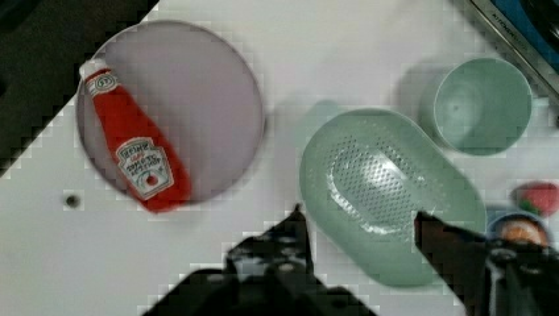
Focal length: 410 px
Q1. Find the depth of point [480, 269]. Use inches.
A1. Depth: 5.1 inches.

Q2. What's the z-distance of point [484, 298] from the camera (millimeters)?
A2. Depth: 126 millimeters.

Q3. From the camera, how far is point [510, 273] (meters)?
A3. 0.114 meters, roughly.

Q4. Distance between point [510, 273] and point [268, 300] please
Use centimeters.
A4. Close to 6.9 centimeters.

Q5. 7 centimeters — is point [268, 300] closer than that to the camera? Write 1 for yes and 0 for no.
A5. 0

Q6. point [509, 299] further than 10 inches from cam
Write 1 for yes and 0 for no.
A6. 0

